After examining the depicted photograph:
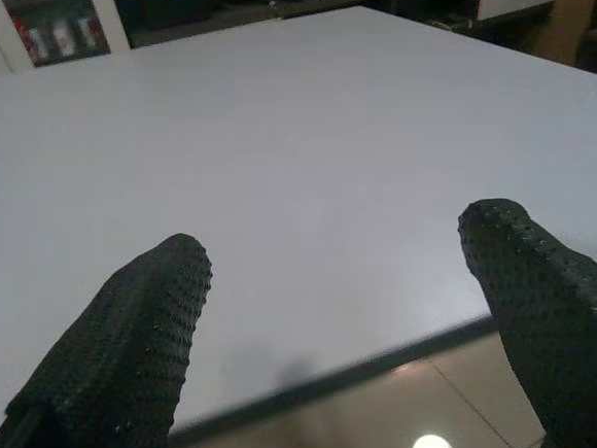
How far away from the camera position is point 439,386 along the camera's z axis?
0.91m

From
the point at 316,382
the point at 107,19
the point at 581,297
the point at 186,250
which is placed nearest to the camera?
the point at 581,297

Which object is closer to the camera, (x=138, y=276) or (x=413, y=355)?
(x=138, y=276)

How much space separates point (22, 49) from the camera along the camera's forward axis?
134.3 centimetres

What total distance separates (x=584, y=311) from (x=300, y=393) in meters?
0.12

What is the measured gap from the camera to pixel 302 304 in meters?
0.19

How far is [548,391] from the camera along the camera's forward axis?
72mm

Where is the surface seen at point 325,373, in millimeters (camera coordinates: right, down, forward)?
(11, 58, 165)

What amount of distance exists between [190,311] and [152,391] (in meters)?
0.02

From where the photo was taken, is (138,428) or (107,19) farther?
(107,19)

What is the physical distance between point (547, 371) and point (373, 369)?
0.10 meters

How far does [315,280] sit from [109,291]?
0.14 meters

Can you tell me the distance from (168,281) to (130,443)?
1.04 inches

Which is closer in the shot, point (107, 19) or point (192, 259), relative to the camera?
point (192, 259)

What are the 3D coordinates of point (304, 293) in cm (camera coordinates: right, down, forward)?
(0.3, 3.3, 20.0)

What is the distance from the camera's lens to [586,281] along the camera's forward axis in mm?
66

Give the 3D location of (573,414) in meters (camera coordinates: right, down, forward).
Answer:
(0.044, 0.030, 0.067)

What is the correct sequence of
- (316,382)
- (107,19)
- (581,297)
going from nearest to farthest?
(581,297), (316,382), (107,19)

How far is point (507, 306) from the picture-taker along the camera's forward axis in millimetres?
83

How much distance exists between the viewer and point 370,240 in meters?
0.23

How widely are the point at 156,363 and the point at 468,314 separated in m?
0.15

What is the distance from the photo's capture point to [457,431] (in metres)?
0.83

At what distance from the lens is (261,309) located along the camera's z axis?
193 millimetres
